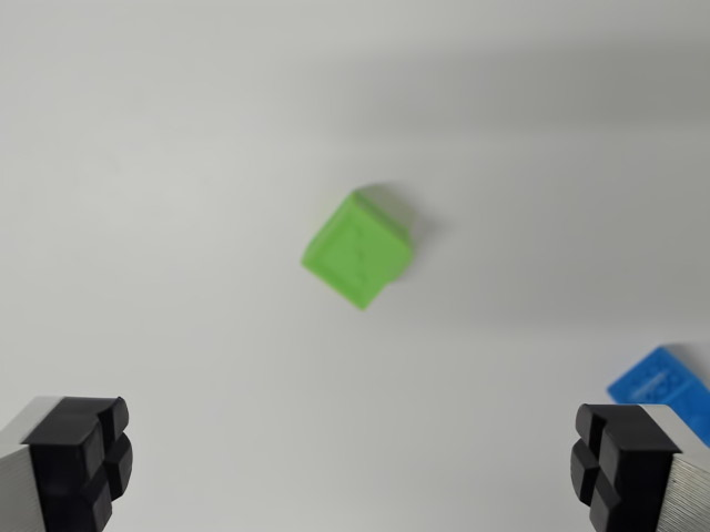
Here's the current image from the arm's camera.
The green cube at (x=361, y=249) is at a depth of 36.8 cm.
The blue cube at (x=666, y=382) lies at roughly 40.0 cm from the camera.
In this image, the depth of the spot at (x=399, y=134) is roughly 39.5 cm.
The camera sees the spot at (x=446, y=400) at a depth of 45.1 cm.
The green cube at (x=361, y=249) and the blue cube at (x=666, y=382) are 23.7 cm apart.
